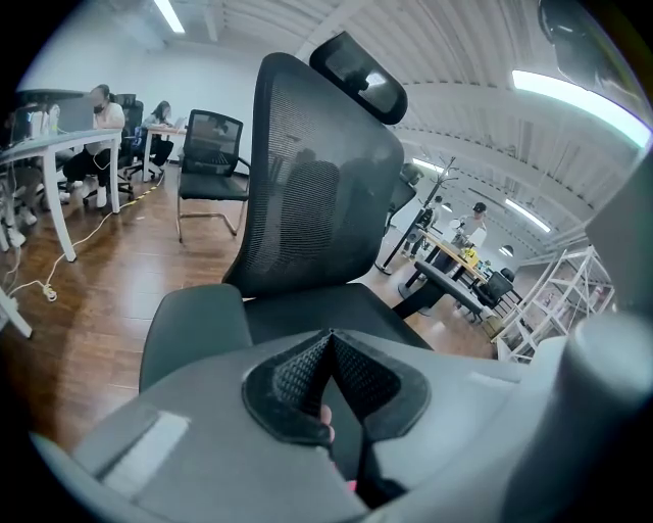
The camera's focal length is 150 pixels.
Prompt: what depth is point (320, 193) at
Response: 322 mm

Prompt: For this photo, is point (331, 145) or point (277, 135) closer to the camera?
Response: point (277, 135)

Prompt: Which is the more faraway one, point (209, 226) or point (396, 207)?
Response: point (396, 207)

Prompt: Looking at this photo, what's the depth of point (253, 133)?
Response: 206 mm

